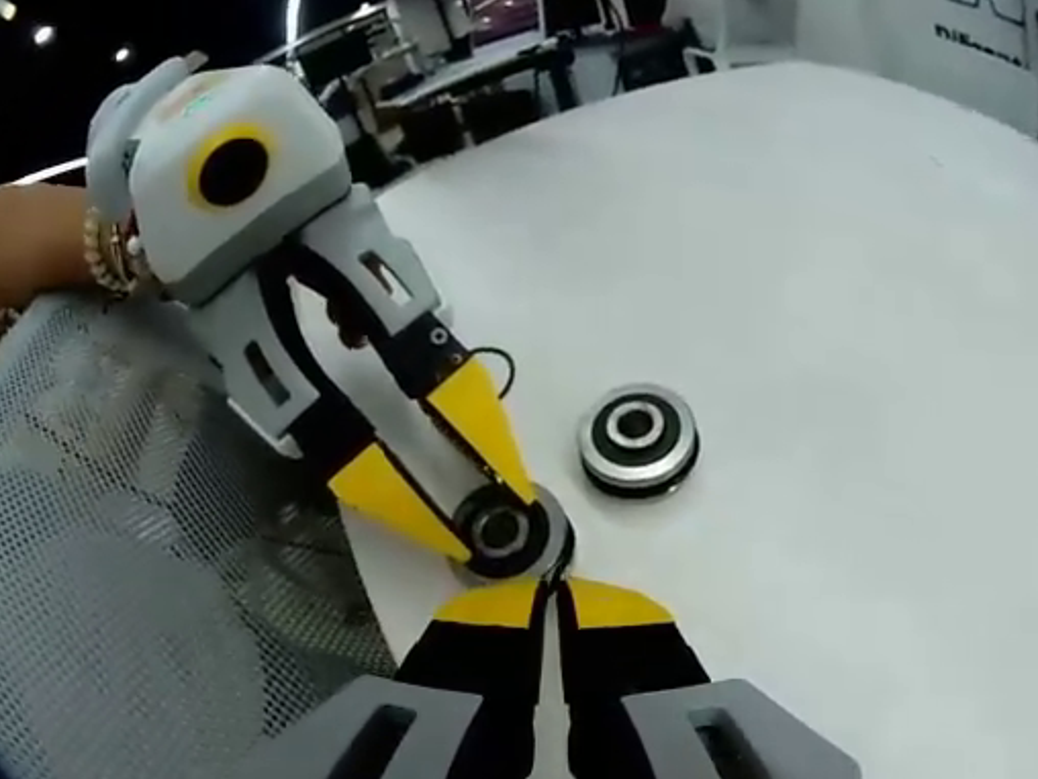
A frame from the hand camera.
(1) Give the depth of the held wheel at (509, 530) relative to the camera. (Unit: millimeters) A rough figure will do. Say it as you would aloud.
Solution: One hundred thirty-one millimetres
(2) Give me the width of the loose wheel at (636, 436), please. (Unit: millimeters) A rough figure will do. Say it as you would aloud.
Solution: Forty-one millimetres
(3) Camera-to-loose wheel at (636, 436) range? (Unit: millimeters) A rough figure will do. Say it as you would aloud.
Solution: One hundred forty-six millimetres
